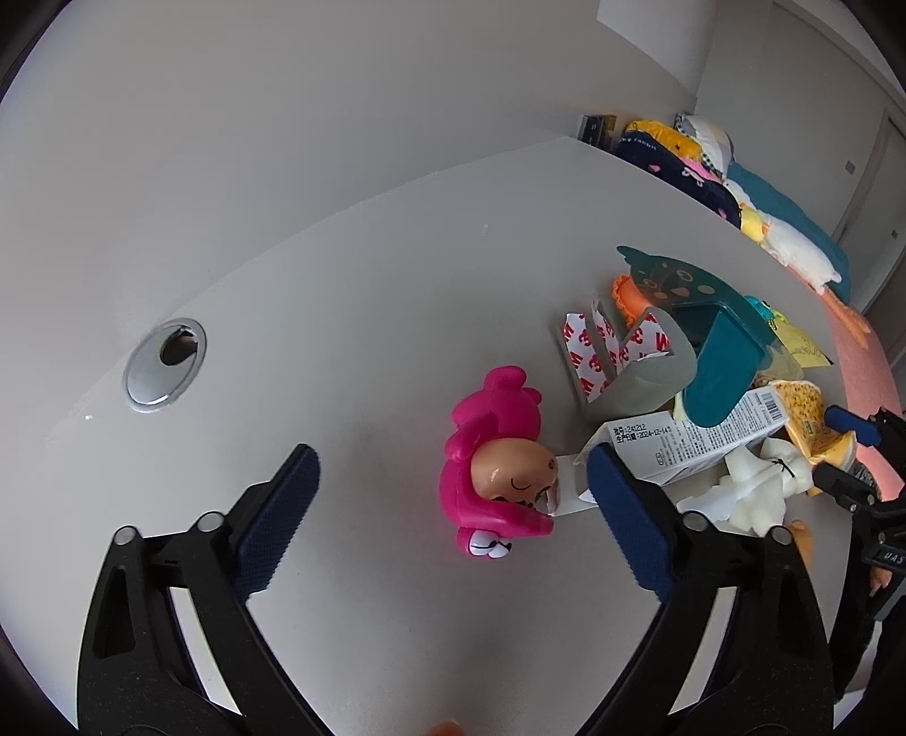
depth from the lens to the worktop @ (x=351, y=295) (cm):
19.0
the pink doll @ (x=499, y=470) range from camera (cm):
10.2
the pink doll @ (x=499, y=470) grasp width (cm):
3.5
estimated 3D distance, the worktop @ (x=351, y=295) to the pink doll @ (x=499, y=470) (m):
0.134
